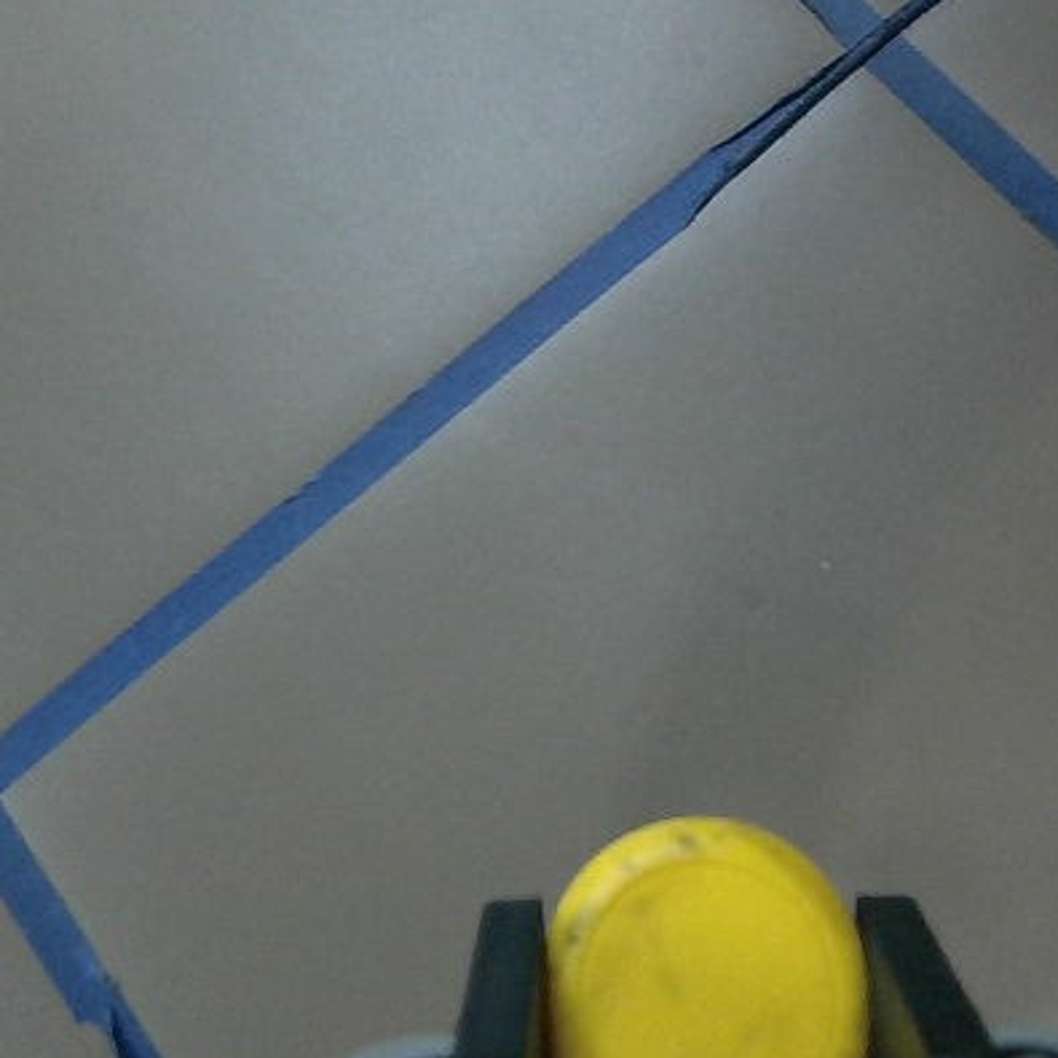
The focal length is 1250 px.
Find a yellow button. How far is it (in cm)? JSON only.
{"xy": [703, 954], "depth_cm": 14.2}
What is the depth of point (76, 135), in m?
0.278
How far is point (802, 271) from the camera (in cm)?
24.7
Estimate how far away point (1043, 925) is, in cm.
21.6
